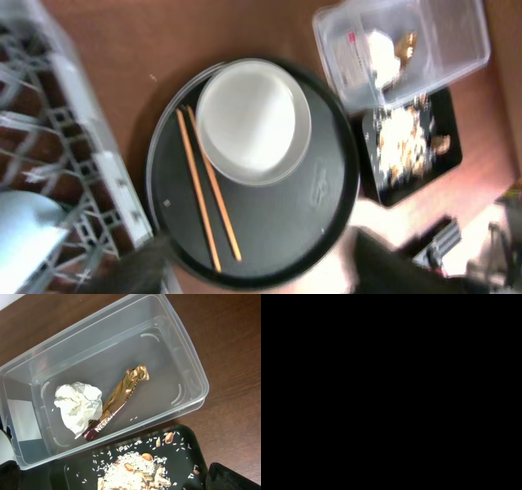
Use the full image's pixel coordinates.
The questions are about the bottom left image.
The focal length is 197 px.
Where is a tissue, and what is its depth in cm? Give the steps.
Pixel: (77, 406)
Edge pixels: (62, 417), (98, 388)
Size in pixels = √((98 − 62)² + (417 − 388)²) = 46 px
Real size ≈ 8.5 cm
Depth = focal length × real size ÷ size in pixels = 197 × 8.5 ÷ 46 = 36.4 cm
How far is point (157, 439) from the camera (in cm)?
35.4
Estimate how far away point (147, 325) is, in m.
0.377
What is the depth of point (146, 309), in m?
0.335
